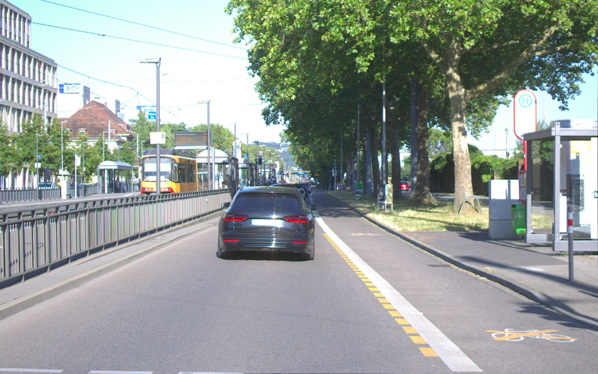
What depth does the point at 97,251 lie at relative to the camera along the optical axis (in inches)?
730

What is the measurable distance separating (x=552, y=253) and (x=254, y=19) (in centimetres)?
2583

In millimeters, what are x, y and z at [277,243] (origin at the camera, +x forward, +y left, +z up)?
(19316, 343, -1087)

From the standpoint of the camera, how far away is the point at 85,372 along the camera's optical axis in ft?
27.5

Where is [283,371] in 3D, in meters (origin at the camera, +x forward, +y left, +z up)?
(8.54, 0.10, -1.50)

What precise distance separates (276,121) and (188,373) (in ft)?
195

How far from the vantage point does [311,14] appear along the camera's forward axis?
34.7m

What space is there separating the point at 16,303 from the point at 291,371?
454cm

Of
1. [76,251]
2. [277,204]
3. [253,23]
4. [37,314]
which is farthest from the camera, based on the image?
[253,23]

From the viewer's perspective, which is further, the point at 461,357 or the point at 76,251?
the point at 76,251

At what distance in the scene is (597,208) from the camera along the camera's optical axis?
24152 mm

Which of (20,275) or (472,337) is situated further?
(20,275)

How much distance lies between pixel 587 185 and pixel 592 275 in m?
7.95

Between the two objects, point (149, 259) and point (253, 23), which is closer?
point (149, 259)

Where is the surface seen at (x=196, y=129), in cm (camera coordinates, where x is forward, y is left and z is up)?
(4611, 436, 229)

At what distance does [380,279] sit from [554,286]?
2.81 meters

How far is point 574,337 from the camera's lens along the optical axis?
35.8 feet

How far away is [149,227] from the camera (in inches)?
966

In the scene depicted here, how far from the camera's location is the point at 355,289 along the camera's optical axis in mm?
15230

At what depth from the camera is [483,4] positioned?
103ft

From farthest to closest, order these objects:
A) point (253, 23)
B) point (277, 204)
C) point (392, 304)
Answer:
point (253, 23) > point (277, 204) > point (392, 304)

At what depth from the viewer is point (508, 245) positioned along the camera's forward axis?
23.6 meters

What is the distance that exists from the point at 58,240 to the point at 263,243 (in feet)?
15.2
